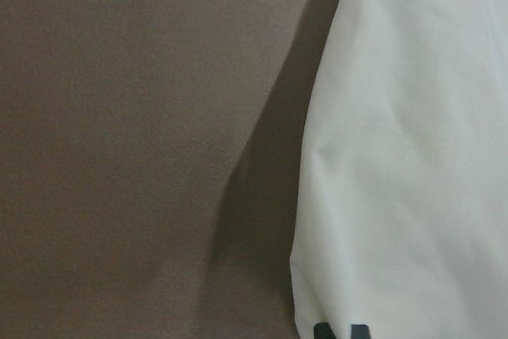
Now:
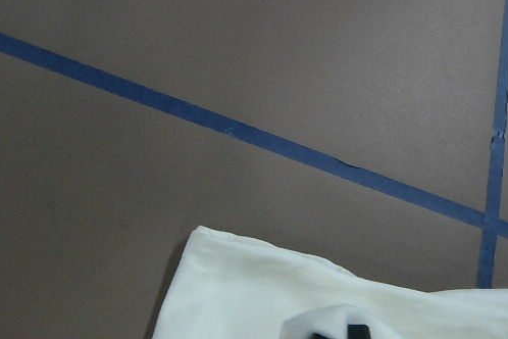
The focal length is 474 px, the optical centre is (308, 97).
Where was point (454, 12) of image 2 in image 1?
out of view
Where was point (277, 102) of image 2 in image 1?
out of view
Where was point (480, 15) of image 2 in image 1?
out of view
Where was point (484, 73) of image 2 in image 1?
out of view
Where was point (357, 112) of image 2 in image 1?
out of view
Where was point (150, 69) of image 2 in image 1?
out of view
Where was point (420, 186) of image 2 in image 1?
out of view
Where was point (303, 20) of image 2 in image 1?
out of view
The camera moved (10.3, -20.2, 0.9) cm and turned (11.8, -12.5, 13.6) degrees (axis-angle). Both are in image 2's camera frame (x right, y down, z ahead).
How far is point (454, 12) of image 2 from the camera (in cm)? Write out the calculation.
In image 1: out of view, so can't triangulate
Depth ≈ 34.4 cm
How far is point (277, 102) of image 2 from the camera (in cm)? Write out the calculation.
In image 1: out of view, so can't triangulate
Depth ≈ 27.9 cm
